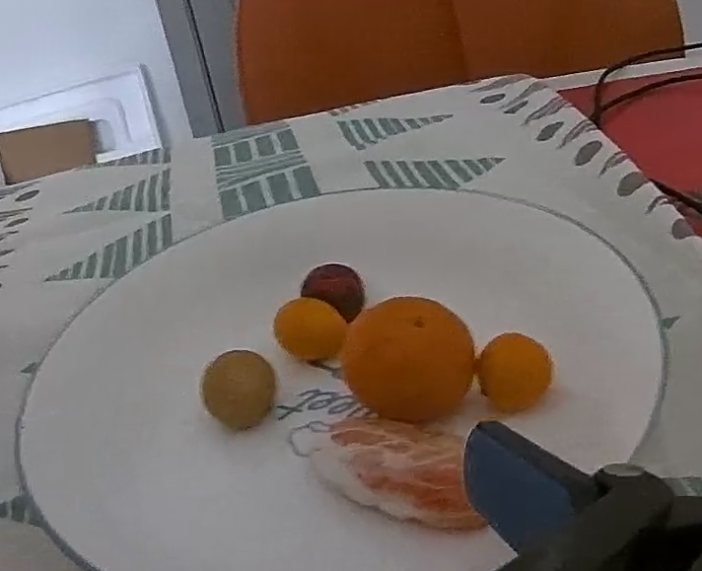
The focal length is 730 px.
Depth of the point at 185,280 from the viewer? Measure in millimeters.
290 mm
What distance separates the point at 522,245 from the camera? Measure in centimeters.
26.9 cm
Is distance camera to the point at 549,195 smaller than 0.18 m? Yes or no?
no
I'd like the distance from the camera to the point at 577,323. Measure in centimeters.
23.5 cm
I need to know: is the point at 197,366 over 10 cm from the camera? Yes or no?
yes
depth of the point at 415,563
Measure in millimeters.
177 mm
